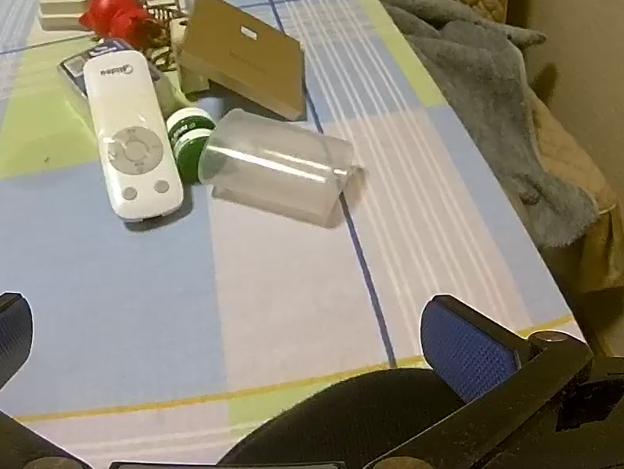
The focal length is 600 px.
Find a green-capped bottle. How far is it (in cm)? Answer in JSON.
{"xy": [191, 141], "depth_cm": 33.9}
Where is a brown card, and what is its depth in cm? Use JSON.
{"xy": [241, 63], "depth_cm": 38.9}
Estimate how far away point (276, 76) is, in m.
0.397
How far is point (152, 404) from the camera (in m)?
0.251
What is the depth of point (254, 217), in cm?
33.0
